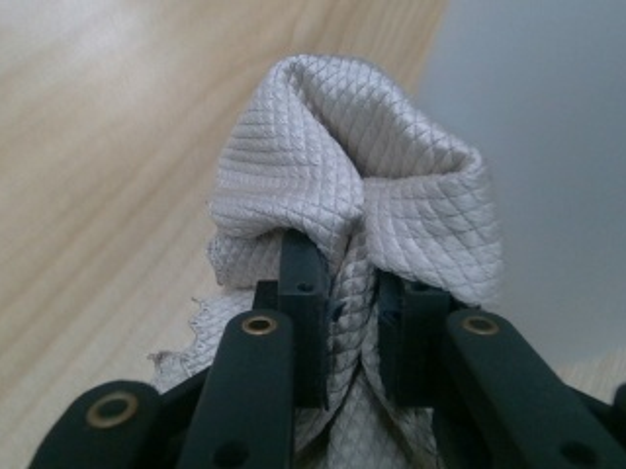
From the camera, how far is point column 345, row 346? Report lengths in centimeters.
=> 8.9 cm
What's the depth of point column 405, row 237 in this frame? Report lengths in centimeters.
=> 8.4 cm
What's the camera depth reading for point column 90, row 327? Report lengths in centimeters.
=> 13.1 cm
